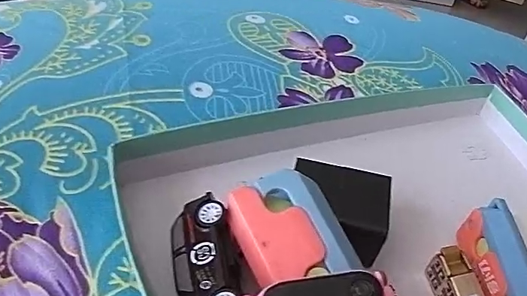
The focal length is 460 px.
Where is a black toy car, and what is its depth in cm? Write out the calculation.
Pixel: (210, 271)
Opposite edges: (174, 281), (243, 274)
Size in pixels = √((243 - 174)² + (281 - 274)²) = 69 px
True size ≈ 2.9 cm
Depth = focal length · true size / size in pixels = 460 · 2.9 / 69 = 19.3 cm
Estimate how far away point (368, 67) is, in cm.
34.9
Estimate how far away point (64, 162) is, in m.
0.236
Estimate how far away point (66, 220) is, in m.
0.217
